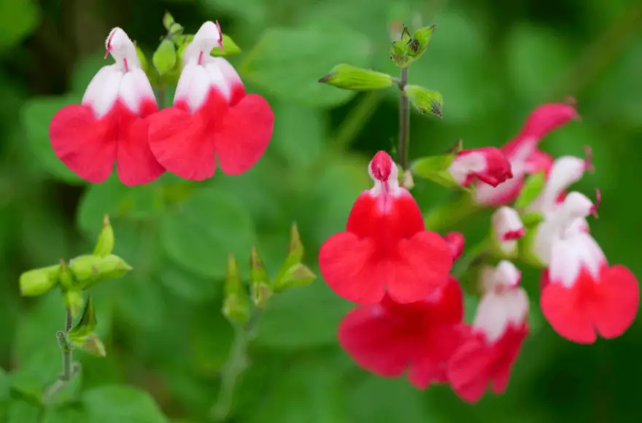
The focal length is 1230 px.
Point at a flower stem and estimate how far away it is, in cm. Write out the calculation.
Position in the image: (403, 120)
Opposite edges: (403, 68), (404, 170)
Apparent size = sqrt((404 - 403)^2 + (170 - 68)^2) = 102 px
Physical size ≈ 1.7 cm
Depth = focal length * physical size / apparent size = 1230 * 1.7 / 102 = 20.5 cm
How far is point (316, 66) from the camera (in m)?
0.227
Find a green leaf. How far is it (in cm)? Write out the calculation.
Position in the image: (305, 67)
Opposite edges: (241, 70), (370, 54)
Apparent size = sqrt((370 - 241)^2 + (70 - 54)^2) = 130 px
Physical size ≈ 2.4 cm
Depth = focal length * physical size / apparent size = 1230 * 2.4 / 130 = 22.7 cm
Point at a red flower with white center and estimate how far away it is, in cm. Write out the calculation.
Position in the image: (110, 121)
Opposite edges: (97, 182), (123, 30)
Apparent size = sqrt((123 - 97)^2 + (182 - 30)^2) = 154 px
Physical size ≈ 2.5 cm
Depth = focal length * physical size / apparent size = 1230 * 2.5 / 154 = 20.0 cm
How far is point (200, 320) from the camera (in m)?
0.266
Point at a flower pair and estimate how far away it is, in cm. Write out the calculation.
Position in the image: (167, 129)
Opposite edges: (49, 131), (270, 109)
Apparent size = sqrt((270 - 49)^2 + (131 - 109)^2) = 222 px
Physical size ≈ 3.6 cm
Depth = focal length * physical size / apparent size = 1230 * 3.6 / 222 = 19.9 cm
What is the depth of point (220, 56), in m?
0.206
